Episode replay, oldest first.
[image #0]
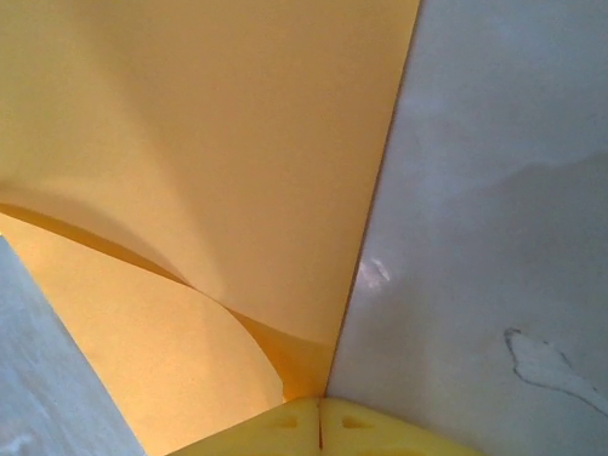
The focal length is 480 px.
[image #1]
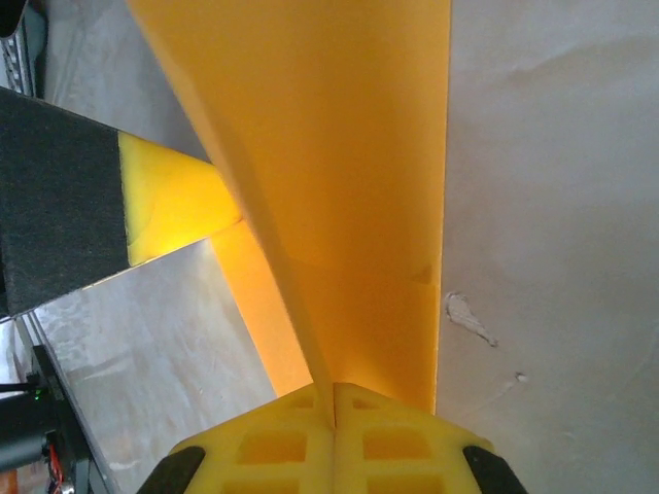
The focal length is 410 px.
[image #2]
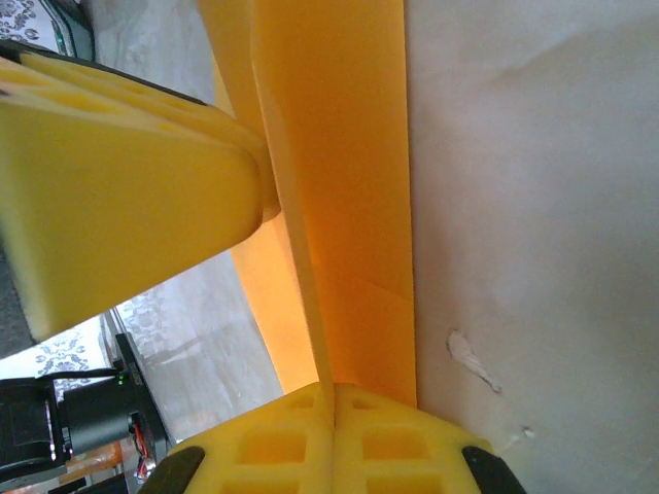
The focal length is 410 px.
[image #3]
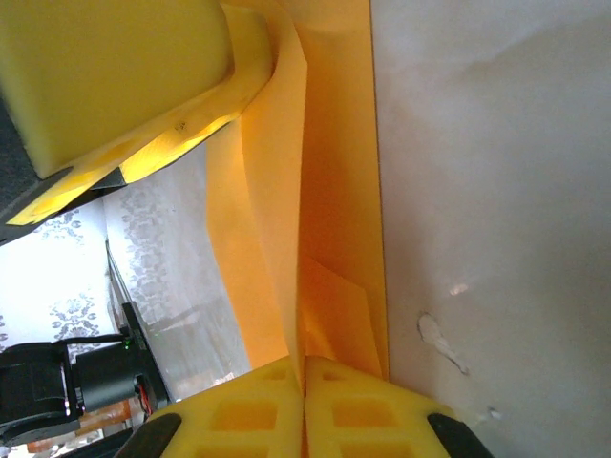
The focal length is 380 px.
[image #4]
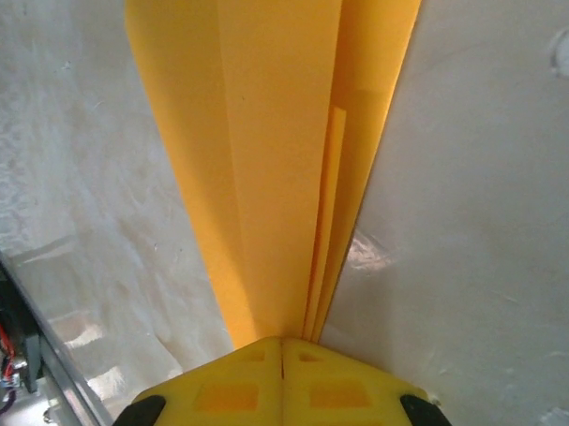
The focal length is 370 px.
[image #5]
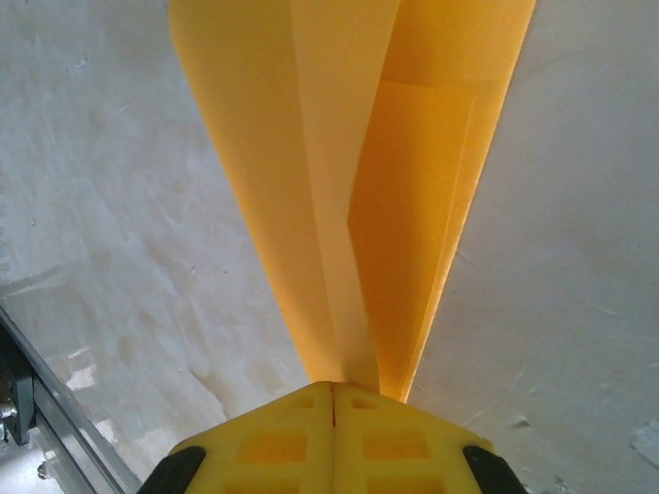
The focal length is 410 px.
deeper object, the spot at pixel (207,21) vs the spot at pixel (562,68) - the spot at pixel (207,21)
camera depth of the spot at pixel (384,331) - 0.089 meters
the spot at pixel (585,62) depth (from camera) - 0.059 meters
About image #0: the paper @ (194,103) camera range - 0.088 meters
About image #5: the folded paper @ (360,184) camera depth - 0.086 meters
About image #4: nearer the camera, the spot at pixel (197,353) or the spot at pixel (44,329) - the spot at pixel (197,353)
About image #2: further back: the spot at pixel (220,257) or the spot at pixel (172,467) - the spot at pixel (220,257)
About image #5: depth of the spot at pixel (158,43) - 0.121 meters
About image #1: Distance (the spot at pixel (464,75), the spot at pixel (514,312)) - 0.046 meters
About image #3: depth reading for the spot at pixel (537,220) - 0.050 meters
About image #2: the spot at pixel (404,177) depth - 0.075 meters
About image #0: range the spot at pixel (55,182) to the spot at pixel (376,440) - 0.097 meters
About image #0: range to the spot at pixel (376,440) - 0.071 meters
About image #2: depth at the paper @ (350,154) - 0.082 meters
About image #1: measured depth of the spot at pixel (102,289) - 0.263 meters
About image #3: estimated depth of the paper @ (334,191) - 0.085 meters
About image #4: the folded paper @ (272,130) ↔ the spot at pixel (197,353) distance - 0.083 meters
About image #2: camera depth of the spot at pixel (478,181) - 0.064 meters
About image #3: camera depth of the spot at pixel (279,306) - 0.098 meters
